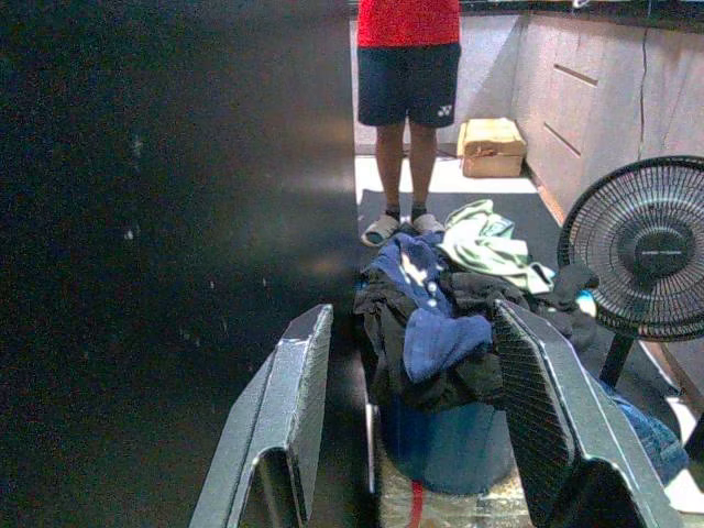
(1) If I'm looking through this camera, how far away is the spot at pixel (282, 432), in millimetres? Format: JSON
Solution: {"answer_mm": 71}
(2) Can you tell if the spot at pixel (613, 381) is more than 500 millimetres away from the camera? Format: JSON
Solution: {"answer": true}
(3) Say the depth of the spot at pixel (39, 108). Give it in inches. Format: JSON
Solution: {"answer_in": 3.6}
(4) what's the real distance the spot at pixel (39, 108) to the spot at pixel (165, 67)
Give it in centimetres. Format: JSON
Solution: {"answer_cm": 5.2}
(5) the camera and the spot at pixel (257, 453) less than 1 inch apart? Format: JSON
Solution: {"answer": false}
